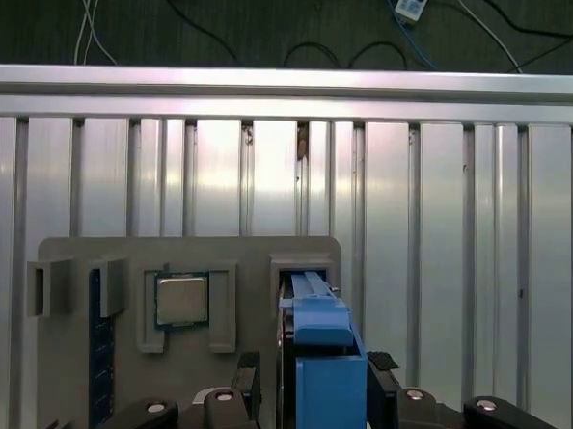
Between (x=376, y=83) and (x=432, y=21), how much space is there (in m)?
1.06

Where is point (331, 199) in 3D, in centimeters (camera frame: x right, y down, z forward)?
(3.2, -1.1, 27.4)

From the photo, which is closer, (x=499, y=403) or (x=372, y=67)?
(x=499, y=403)

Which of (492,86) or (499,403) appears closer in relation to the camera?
(499,403)

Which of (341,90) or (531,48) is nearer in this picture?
(341,90)

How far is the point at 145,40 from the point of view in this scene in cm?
113.2

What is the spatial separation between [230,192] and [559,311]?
0.827 ft

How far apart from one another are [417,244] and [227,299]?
139mm

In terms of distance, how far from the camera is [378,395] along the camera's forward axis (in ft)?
0.39

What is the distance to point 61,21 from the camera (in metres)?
1.14

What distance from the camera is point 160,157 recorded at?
0.27m

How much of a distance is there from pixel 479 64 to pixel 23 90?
1.21m

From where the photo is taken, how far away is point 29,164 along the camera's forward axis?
0.27 metres

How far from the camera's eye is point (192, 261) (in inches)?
10.21

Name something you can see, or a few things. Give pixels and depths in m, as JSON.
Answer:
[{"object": "processor chip", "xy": [182, 300], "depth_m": 0.250}]

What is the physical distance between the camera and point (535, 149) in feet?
0.90

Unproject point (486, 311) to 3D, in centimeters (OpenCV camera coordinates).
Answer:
(14.4, 7.0, 27.1)

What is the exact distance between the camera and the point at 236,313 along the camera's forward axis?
25.8cm
